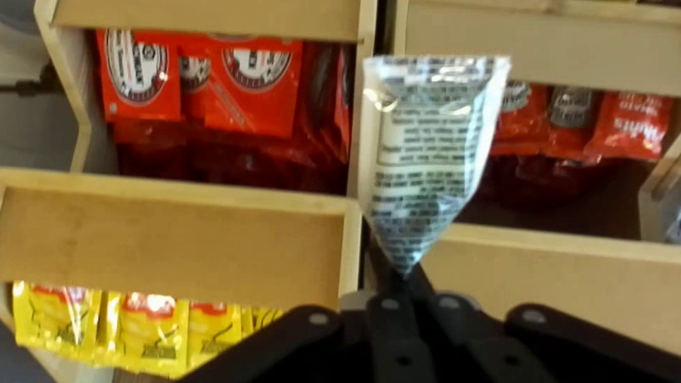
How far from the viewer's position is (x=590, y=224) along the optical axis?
0.33 metres

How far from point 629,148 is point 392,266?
7.60 inches

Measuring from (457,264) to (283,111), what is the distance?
11.6cm

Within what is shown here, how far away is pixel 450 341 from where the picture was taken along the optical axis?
113 mm

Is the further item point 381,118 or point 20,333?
point 20,333

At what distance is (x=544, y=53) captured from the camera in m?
0.28

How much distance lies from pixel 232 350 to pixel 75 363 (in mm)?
230

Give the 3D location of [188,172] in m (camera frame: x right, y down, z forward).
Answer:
(-0.093, -0.011, 0.308)

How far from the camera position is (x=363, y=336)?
12.1 cm

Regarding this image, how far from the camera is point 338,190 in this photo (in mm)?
301

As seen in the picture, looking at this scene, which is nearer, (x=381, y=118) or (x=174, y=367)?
(x=381, y=118)

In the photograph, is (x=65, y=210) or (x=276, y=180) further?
(x=276, y=180)

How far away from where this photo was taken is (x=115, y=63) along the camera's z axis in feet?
0.90

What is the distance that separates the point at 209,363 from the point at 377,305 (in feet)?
0.15

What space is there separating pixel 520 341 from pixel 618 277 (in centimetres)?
14.2

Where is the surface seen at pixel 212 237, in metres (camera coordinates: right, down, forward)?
(-0.054, 0.019, 0.212)

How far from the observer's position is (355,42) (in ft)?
0.82

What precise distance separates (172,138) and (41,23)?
0.09m

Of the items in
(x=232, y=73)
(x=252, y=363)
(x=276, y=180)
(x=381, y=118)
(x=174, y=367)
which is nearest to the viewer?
(x=252, y=363)

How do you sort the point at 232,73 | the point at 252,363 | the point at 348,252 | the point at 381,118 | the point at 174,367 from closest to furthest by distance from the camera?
the point at 252,363, the point at 381,118, the point at 348,252, the point at 174,367, the point at 232,73

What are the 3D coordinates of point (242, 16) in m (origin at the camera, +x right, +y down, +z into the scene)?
(-0.048, -0.084, 0.250)

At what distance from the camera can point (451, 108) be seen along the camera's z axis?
0.12m

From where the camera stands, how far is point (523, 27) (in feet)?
0.92
